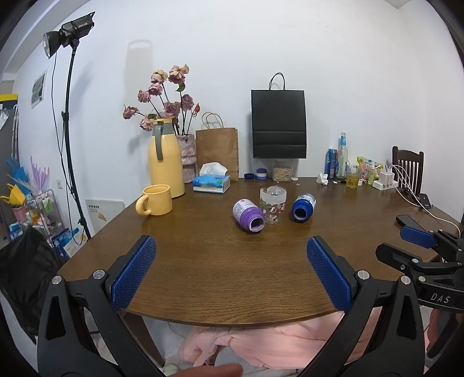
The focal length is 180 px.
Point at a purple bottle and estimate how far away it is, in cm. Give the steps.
Location: (247, 214)
Edge pixels: (240, 224), (257, 207)
Size in the image = √((257 - 240)² + (224 - 207)²) = 24 px
True size ≈ 6.0 cm
Distance from the camera = focal length · true size / size in the image = 180 · 6.0 / 24 = 45.0 cm
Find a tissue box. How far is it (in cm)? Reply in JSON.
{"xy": [208, 182], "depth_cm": 71.2}
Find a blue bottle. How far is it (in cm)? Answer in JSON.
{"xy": [303, 207], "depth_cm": 44.6}
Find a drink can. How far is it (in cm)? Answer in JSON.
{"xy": [331, 156], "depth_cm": 86.1}
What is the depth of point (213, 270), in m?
0.308
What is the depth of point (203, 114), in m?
0.866
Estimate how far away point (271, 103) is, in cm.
72.7
